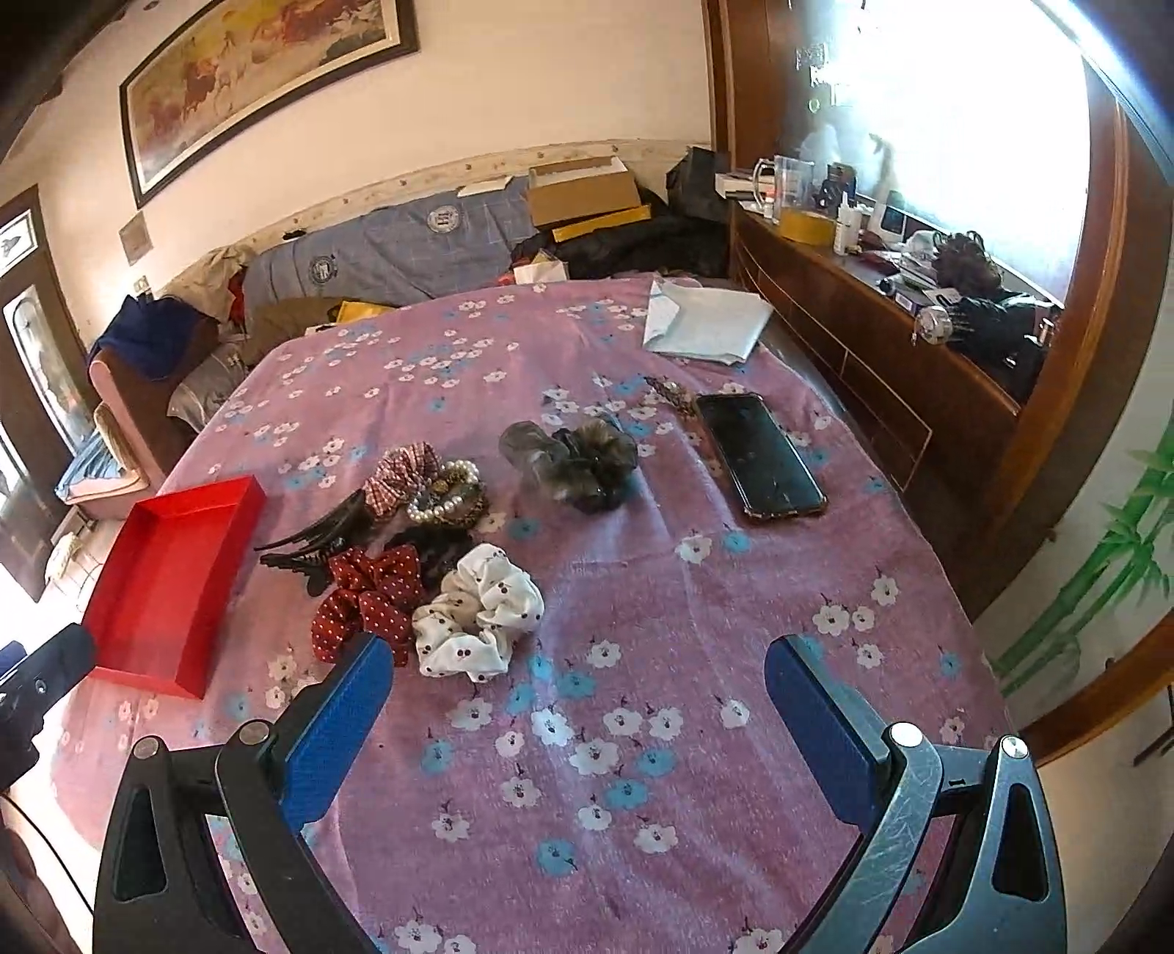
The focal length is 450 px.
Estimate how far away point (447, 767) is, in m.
0.220
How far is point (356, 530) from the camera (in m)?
0.341
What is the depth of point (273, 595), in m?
0.311
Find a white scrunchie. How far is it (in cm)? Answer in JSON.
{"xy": [478, 613], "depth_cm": 26.5}
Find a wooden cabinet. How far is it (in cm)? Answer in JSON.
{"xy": [881, 346], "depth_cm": 46.9}
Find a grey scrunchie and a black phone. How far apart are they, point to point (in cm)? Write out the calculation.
Grey scrunchie: at (573, 459), depth ~ 32.0 cm
Black phone: at (764, 456), depth ~ 36.1 cm
Difference in the image plane ~ 16.2 cm
Depth difference = 36.1 - 32.0 = 4.1 cm
Straight-line distance = sqrt(difference in the image plane**2 + depth difference**2) = sqrt(16.2**2 + 4.1**2) = 16.7 cm
